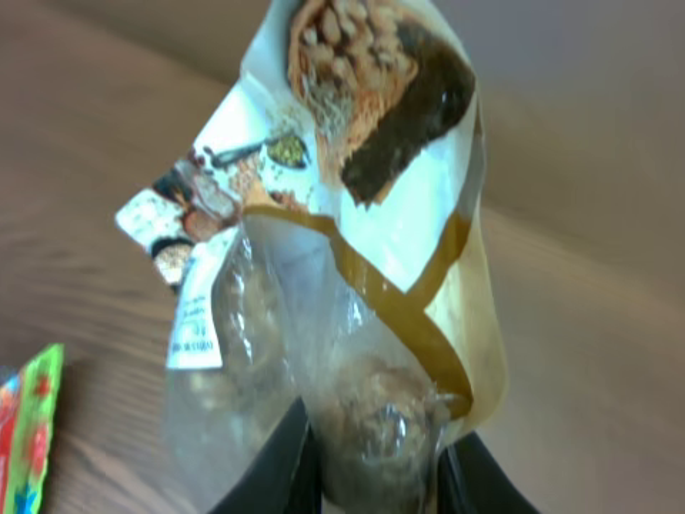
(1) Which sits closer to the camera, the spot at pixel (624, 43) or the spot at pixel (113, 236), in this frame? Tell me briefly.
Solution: Should be the spot at pixel (624, 43).
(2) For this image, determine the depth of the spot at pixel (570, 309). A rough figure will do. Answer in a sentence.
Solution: It's about 44 cm away.
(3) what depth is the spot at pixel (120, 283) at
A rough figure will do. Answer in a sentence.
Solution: The spot at pixel (120, 283) sits about 43 cm away.
